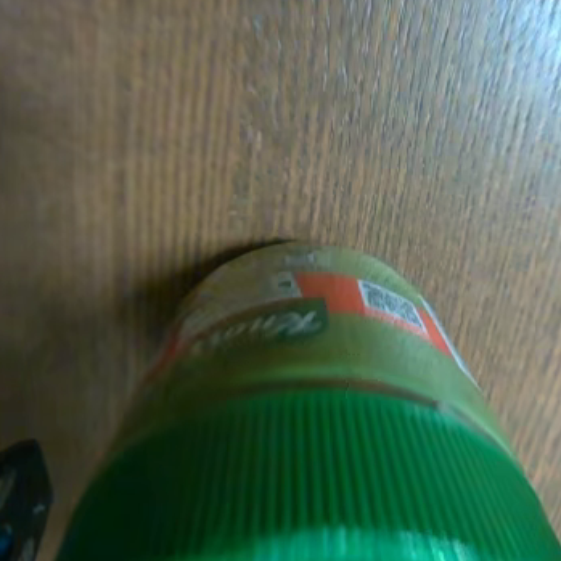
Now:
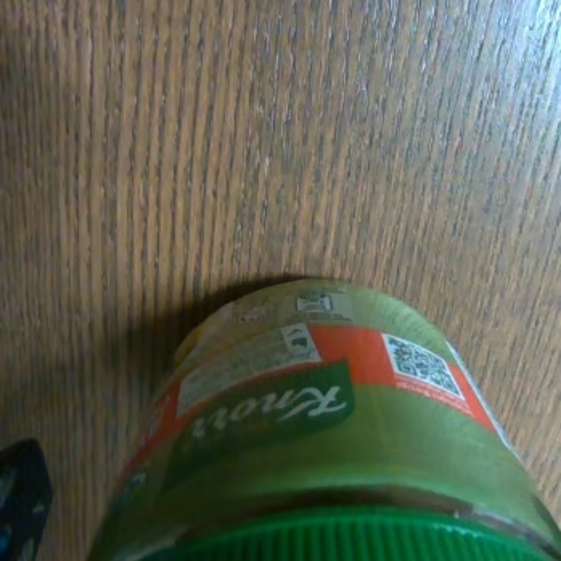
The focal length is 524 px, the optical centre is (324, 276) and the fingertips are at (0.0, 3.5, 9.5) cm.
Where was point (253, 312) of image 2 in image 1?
[245, 267]
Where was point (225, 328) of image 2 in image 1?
[221, 281]
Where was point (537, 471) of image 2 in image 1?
[511, 427]
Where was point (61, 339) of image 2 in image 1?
[76, 301]
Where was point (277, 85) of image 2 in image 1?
[267, 69]
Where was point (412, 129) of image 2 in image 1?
[387, 107]
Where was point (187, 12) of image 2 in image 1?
[188, 4]
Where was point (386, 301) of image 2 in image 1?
[364, 257]
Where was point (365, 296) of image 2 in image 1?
[346, 253]
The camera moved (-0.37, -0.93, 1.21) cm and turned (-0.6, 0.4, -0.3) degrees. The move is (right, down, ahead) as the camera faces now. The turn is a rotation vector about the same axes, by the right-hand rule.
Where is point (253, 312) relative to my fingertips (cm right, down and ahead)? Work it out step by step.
Same point in image 1: (245, 267)
Lens distortion: small
With the camera's turn undone = (245, 267) rotated by (0.6, -0.4, 0.3) degrees = (241, 261)
Disparity in y = 261 - 312 = -51 px
Pixels from centre = 261 - 276 = -15 px
Depth = (focal length × move down - pixels from centre × move ahead) / disparity = (524 × (-0.93) - (-15) × 1.21) / (-51) = (-487.32 - (-18.15)) / (-51) = -469.17 / (-51) = 9.2 cm
Right of the camera = (x - centre x) × depth / focal length = (253 - 324) × 9.2 / 524 = -1.2 cm
Down from the camera = (y - centre y) × depth / focal length = (312 - 276) × 9.2 / 524 = 0.6 cm
From the fingertips = (right, down, depth) - fingertips = (-1.2, 0.6, 9.2) - (0.0, 3.5, 9.5) = (-1.2, -2.9, -0.3) cm
If I closed now, would that point be between the fingertips? no
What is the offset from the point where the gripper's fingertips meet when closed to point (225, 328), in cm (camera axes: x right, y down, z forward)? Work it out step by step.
Same point in image 1: (221, 281)
Lens distortion: small
With the camera's turn undone = (221, 281) rotated by (0.6, -0.4, 0.3) degrees = (217, 275)
Disparity in y = 275 - 328 = -53 px
Pixels from centre = 275 - 276 = -1 px
Depth = (focal length × move down - pixels from centre × move ahead) / disparity = (524 × (-0.93) - (-1) × 1.21) / (-53) = (-487.32 - (-1.21)) / (-53) = -486.11 / (-53) = 9.2 cm
Right of the camera = (x - centre x) × depth / focal length = (225 - 324) × 9.2 / 524 = -1.7 cm
Down from the camera = (y - centre y) × depth / focal length = (328 - 276) × 9.2 / 524 = 0.9 cm
From the fingertips = (right, down, depth) - fingertips = (-1.7, 0.9, 9.2) - (0.0, 3.5, 9.5) = (-1.7, -2.6, -0.3) cm
If I closed now, would that point be between the fingertips? no
